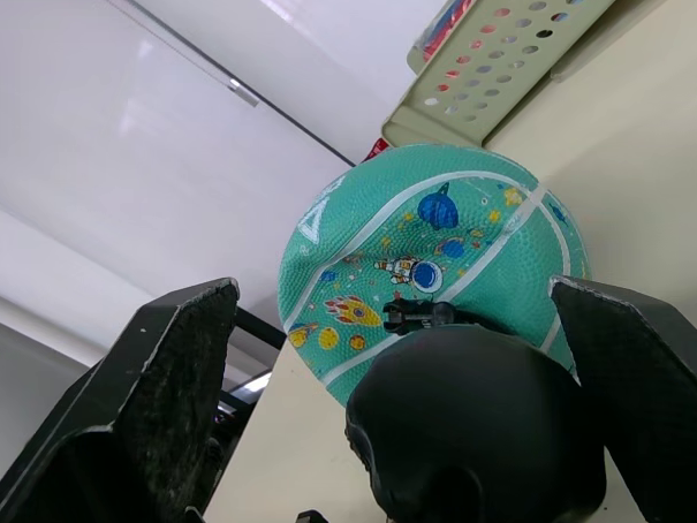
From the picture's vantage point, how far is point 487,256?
0.198 m

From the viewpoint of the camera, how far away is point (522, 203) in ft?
0.651

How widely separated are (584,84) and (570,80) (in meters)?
0.031

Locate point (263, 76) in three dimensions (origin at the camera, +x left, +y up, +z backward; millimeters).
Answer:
(187, 406, -987)

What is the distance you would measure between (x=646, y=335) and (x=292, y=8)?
0.927 m

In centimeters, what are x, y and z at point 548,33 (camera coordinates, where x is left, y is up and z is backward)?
(-18.7, 21.2, -41.6)

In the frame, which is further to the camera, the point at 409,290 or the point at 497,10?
the point at 497,10

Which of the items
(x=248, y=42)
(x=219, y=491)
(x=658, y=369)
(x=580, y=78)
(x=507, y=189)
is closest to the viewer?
(x=658, y=369)

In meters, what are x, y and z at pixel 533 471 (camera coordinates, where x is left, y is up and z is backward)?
(-0.026, -0.030, -0.063)

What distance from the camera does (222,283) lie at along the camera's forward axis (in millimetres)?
96

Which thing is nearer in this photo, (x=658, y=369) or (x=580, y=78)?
(x=658, y=369)

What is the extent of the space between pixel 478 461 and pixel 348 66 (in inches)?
35.80

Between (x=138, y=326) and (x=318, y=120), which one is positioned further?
(x=318, y=120)

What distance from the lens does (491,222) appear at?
7.73 inches

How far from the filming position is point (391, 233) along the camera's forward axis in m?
0.214

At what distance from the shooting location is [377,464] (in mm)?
69

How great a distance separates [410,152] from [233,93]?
96.5 centimetres

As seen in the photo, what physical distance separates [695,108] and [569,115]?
128mm

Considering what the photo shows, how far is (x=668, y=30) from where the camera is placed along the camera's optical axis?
13.05 inches

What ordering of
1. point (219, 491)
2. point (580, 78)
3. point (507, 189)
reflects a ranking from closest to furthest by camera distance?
point (507, 189), point (580, 78), point (219, 491)

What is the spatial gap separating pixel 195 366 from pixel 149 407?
0.015 metres

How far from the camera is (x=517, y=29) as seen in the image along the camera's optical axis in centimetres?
41.8

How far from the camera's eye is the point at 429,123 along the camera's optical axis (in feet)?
1.635
